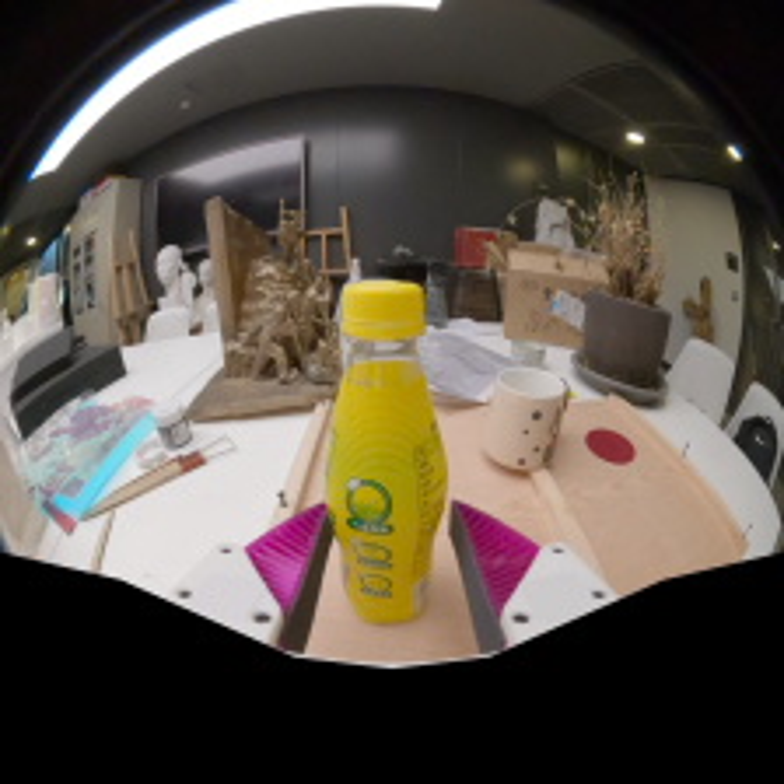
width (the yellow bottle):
4.8 cm
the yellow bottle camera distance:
11.8 cm
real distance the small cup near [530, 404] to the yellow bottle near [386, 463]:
22.3 cm
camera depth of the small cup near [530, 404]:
29.0 cm
